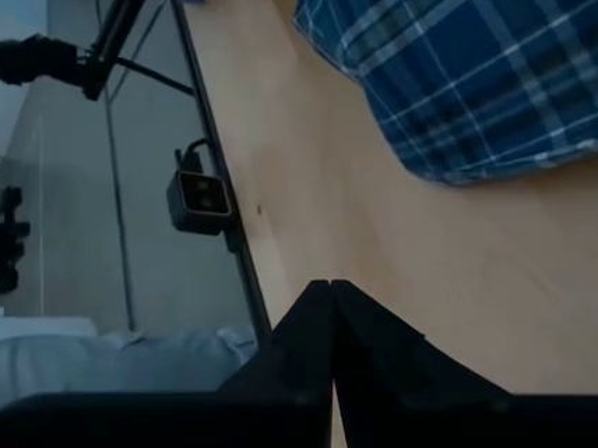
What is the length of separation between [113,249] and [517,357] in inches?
106.92

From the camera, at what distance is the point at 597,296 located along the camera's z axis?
19.0 cm

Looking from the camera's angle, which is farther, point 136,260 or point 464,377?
point 136,260

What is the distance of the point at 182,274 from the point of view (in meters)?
2.02

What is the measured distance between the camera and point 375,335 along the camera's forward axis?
0.249 ft

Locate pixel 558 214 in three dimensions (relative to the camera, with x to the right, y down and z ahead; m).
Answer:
(0.116, -0.004, 0.205)

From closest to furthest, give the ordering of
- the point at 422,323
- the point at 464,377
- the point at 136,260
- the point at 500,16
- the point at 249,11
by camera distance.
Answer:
the point at 464,377
the point at 500,16
the point at 422,323
the point at 249,11
the point at 136,260

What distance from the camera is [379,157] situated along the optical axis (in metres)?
0.29

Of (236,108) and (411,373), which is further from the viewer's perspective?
(236,108)

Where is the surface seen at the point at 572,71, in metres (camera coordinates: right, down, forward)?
(0.099, -0.055, 0.165)

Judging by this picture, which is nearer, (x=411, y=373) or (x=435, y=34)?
(x=411, y=373)

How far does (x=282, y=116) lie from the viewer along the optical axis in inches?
14.47

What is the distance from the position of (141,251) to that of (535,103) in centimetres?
238.5

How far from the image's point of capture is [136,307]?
7.621 ft

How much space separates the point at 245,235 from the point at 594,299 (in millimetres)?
259

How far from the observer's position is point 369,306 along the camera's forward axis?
3.50 inches

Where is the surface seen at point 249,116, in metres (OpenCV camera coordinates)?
(-0.045, -0.096, 0.405)

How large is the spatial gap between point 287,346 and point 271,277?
0.926ft

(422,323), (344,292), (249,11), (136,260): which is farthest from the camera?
(136,260)

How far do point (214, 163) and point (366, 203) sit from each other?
198mm

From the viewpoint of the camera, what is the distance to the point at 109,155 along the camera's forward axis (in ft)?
9.58

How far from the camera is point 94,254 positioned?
2872mm

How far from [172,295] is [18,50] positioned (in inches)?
59.69
